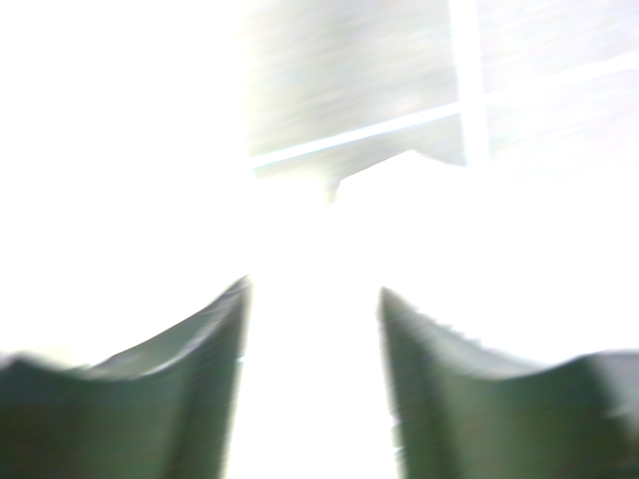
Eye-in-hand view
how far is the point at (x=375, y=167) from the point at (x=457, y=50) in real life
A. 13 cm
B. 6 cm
B.
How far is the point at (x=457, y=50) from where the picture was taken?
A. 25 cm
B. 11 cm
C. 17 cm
C.
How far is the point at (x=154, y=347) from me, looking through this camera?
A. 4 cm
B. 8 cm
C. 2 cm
B.
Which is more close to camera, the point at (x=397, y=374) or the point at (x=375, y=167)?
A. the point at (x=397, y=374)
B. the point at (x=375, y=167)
A.
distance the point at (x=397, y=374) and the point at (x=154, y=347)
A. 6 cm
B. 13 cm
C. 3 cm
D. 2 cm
A.
